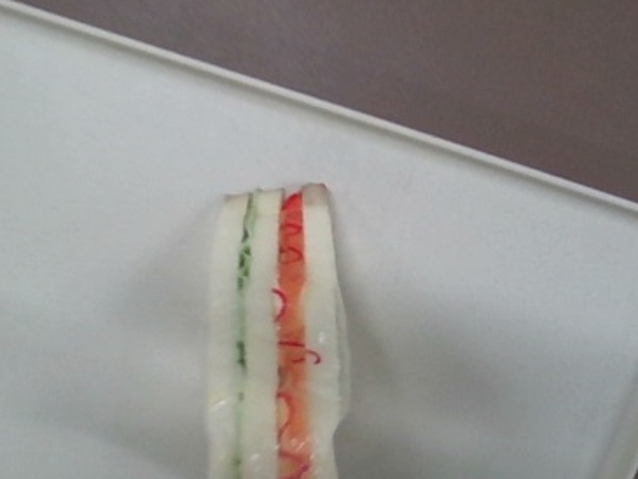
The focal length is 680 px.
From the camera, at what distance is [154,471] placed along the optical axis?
0.32 m

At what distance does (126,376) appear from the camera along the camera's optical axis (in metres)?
0.32

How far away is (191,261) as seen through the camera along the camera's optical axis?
0.31 metres

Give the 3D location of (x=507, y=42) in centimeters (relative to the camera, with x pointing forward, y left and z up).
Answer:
(30.3, -8.2, 8.4)

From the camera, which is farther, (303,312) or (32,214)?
(32,214)

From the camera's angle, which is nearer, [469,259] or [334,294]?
[334,294]

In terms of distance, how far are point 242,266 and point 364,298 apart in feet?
0.21

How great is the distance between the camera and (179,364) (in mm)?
318

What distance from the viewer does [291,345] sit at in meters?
0.26

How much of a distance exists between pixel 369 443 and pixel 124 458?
0.395ft

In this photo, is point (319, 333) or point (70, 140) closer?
point (319, 333)

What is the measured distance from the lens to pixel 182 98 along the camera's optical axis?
12.02 inches

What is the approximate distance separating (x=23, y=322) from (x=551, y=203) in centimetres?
25.0

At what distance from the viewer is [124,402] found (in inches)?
12.60

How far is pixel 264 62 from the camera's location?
0.999ft

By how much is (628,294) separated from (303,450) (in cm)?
17.8

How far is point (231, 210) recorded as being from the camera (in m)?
0.30

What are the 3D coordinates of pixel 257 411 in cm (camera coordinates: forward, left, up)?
(23.7, 2.2, -6.2)

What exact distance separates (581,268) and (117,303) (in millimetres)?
215

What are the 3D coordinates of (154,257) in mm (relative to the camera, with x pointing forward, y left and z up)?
(312, 75, -9)

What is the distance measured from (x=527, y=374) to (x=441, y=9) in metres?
0.17
